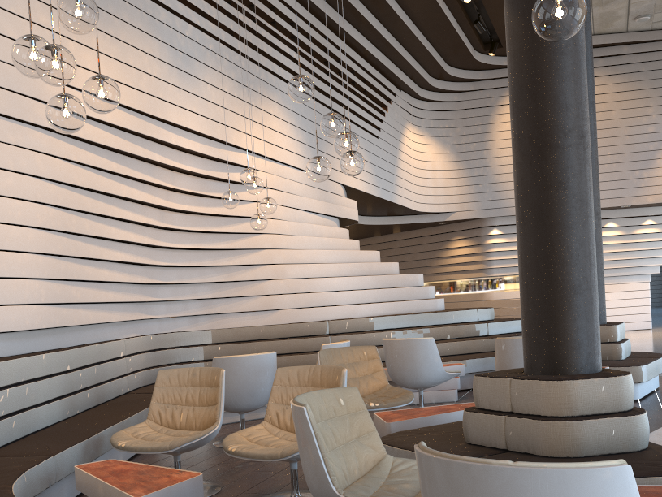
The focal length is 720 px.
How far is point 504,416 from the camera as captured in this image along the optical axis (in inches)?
138

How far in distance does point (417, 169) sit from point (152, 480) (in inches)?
500

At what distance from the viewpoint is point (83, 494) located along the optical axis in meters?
4.43

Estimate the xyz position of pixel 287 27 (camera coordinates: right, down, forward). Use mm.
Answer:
(-567, -2849, 9642)

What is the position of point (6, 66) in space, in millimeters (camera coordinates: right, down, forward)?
(-2174, -1215, 4851)

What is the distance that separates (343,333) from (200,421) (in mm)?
4382

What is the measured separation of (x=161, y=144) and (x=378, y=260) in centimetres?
422

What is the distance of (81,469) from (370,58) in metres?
10.4

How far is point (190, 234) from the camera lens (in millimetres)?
7657

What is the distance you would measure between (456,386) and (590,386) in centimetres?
427

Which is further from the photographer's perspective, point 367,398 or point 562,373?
point 367,398

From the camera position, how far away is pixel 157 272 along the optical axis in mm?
7353

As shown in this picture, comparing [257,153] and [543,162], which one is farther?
[257,153]

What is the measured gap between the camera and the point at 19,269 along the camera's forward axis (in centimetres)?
478

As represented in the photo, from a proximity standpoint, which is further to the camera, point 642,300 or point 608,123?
point 642,300

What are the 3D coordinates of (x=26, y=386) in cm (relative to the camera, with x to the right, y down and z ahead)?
(-204, 92, 464)

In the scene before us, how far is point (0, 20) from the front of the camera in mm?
4858

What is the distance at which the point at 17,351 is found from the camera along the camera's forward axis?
491 centimetres

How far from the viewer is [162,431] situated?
14.8ft

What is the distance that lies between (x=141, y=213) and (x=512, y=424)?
14.1 ft

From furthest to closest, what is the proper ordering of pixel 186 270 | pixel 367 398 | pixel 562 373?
pixel 186 270
pixel 367 398
pixel 562 373

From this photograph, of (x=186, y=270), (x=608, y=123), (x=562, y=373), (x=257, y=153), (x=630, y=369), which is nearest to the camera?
(x=562, y=373)

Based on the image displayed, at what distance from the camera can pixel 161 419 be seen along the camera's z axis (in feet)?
15.1
